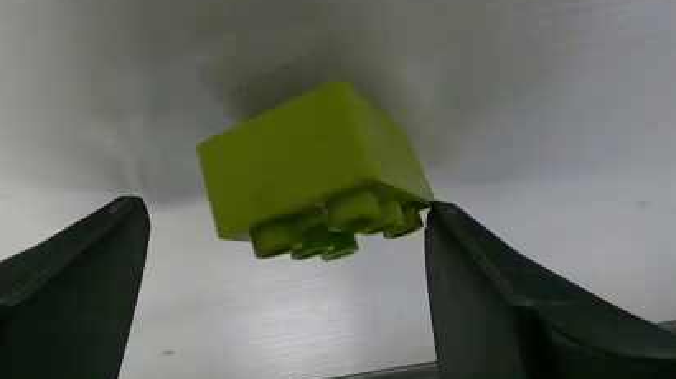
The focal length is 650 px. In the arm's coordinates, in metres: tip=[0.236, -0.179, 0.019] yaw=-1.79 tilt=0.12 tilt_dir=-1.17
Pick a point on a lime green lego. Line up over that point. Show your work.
Lime green lego: pixel (322, 172)
Spot straight below the gripper: (272, 180)
Offset right in the image ≈ 0.009 m
Offset up in the image ≈ 0.028 m
Image right, in the arm's axes = (cos(yaw), sin(yaw)) = (cos(-1.79), sin(-1.79)) = (-0.217, -0.976)
Image up, in the arm's axes = (-sin(yaw), cos(yaw)) = (0.976, -0.217)
Move = offset right * image right + offset up * image up = 0.009 * (-0.217, -0.976) + 0.028 * (0.976, -0.217) = (0.025, -0.015) m
Goal = tip + move = (0.236, -0.179) + (0.025, -0.015) = (0.261, -0.194) m
Length of the move = sqrt(0.025^2 + (-0.015)^2) = 0.029 m
Lined up already (within 0.02 m)? 0.029 >= 0.02, so no
